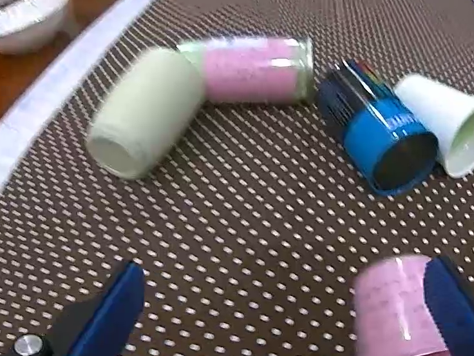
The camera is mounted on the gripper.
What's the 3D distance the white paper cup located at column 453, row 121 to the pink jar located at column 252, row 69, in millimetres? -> 184 mm.
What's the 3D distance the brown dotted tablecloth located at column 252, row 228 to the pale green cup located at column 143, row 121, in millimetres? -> 120 mm.
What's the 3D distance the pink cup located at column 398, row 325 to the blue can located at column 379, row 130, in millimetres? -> 149 mm.
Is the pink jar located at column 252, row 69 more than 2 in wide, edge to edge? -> Yes.
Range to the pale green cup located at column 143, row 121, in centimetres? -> 30.2 cm.
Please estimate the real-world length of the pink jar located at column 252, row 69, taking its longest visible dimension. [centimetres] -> 10.4 cm.
